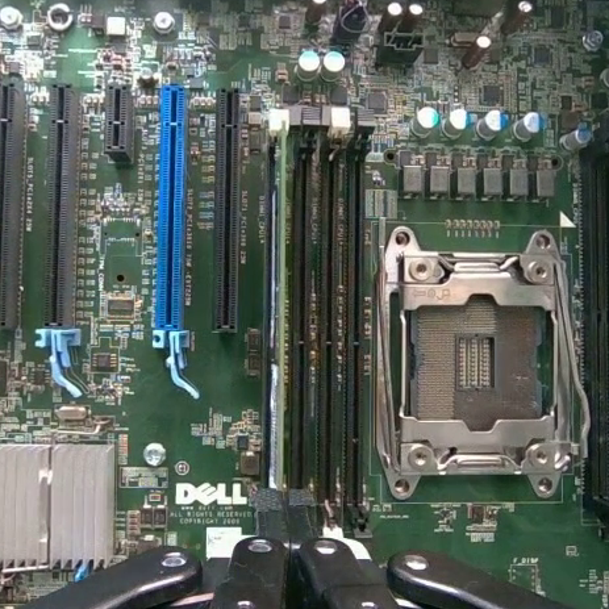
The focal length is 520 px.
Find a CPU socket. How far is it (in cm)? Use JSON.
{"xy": [478, 379], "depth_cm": 19.8}
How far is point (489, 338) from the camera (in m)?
0.199
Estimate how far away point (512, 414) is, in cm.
19.8
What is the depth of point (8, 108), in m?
0.187
